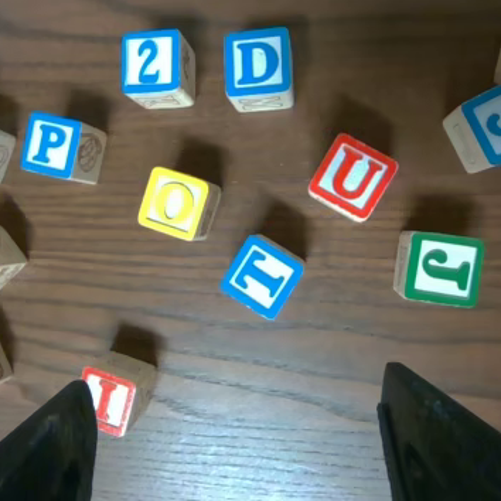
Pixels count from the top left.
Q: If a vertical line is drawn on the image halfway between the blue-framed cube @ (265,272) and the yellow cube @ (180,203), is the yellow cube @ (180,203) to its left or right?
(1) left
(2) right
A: 1
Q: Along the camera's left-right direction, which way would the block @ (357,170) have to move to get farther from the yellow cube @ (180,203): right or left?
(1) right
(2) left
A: 1
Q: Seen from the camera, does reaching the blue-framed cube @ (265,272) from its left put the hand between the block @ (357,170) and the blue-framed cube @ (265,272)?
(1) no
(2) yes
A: 1
